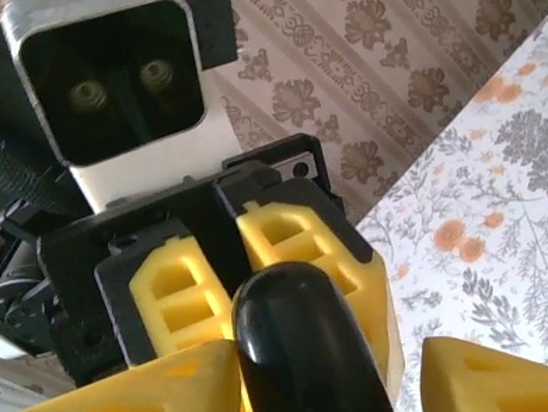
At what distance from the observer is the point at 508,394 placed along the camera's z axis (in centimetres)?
7.0

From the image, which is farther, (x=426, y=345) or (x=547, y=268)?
(x=547, y=268)

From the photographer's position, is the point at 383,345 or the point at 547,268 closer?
the point at 383,345

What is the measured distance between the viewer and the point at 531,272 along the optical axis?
492mm

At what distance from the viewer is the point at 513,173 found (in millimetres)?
576

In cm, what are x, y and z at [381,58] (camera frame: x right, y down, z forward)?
(14.8, -20.3, 72.8)

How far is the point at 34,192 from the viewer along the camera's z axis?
0.694ft

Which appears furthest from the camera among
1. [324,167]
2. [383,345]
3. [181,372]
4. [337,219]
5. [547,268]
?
[547,268]

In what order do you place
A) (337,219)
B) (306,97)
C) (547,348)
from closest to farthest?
(337,219) < (547,348) < (306,97)

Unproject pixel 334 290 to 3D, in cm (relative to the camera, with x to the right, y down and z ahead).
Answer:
(1.0, 1.4, 9.2)

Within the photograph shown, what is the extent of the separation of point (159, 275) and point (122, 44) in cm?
5.7

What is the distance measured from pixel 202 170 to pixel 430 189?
53.7 centimetres

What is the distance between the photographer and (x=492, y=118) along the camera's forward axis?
0.649 metres

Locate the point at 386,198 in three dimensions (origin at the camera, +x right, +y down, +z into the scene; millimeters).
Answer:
(150, -11, 724)

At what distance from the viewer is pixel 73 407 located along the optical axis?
7.4 centimetres

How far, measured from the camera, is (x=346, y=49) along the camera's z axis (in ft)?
2.339

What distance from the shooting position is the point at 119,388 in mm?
78

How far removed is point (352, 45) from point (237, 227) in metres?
0.605

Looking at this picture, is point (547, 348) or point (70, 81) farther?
point (547, 348)

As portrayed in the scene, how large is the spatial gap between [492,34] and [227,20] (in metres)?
0.704

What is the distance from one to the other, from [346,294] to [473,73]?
72.9cm

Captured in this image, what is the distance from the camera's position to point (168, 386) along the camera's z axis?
0.078 m

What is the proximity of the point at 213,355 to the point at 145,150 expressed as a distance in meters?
0.089
